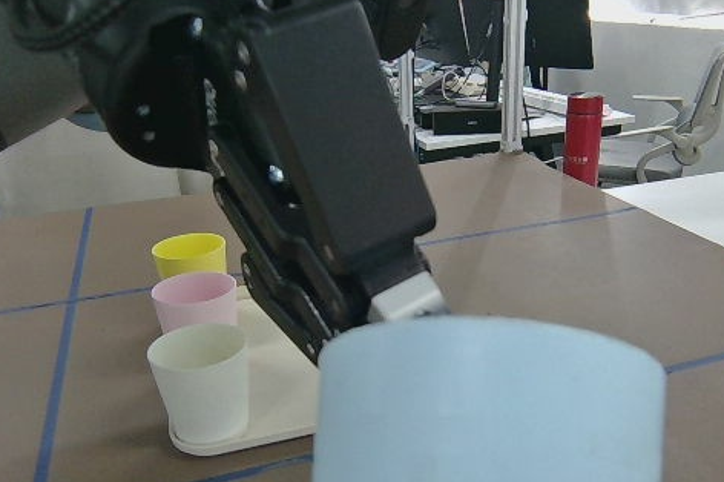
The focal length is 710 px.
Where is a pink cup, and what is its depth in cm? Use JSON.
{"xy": [203, 298], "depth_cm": 68.5}
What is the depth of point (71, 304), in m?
0.839
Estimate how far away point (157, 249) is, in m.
0.758
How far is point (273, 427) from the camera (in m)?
0.594
